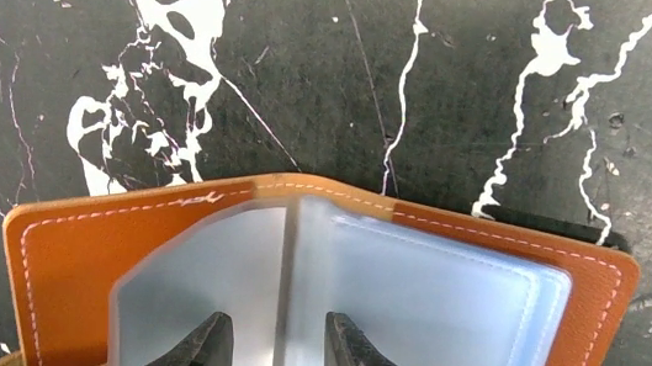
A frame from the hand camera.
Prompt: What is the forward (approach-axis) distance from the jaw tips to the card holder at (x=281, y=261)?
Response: 1.8 cm.

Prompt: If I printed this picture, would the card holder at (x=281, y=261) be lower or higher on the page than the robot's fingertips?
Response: Higher.

